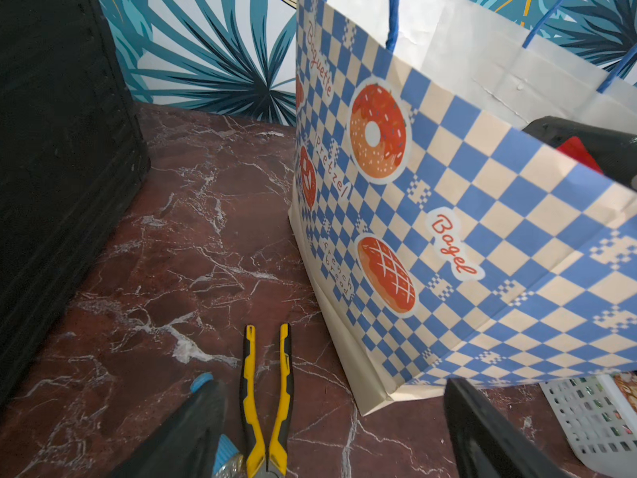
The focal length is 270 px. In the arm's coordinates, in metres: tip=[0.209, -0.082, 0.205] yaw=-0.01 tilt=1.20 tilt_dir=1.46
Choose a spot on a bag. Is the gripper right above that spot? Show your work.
Bag: pixel (492, 267)
Spot straight below the gripper: (281, 448)
Gap right in the image: about 0.069 m
Gap up in the image: about 0.044 m
Image right, in the arm's axes = (cos(yaw), sin(yaw)) = (cos(-0.01), sin(-0.01)) = (1.000, -0.010)
Image up, in the arm's axes = (-sin(yaw), cos(yaw)) = (0.010, 1.000)
Move = gap right * image right + gap up * image up = 0.069 * (1.000, -0.010) + 0.044 * (0.010, 1.000) = (0.069, 0.043) m
Goal = tip + move = (0.209, -0.082) + (0.069, 0.043) = (0.278, -0.039) m
Distance to move = sqrt(0.069^2 + 0.043^2) = 0.081 m
Lined up (within 0.02 m)? 0.081 >= 0.02, so no
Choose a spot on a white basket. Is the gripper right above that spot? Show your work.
White basket: pixel (625, 449)
Spot straight below the gripper: (281, 448)
Gap right in the image: about 0.308 m
Gap up in the image: about -0.002 m
Image right, in the arm's axes = (cos(yaw), sin(yaw)) = (cos(-0.01), sin(-0.01)) = (1.000, -0.010)
Image up, in the arm's axes = (-sin(yaw), cos(yaw)) = (0.010, 1.000)
Move = gap right * image right + gap up * image up = 0.308 * (1.000, -0.010) + (-0.002) * (0.010, 1.000) = (0.308, -0.005) m
Goal = tip + move = (0.209, -0.082) + (0.308, -0.005) = (0.517, -0.087) m
Distance to move = sqrt(0.308^2 + (-0.005)^2) = 0.308 m
Lined up (within 0.02 m)? 0.308 >= 0.02, so no
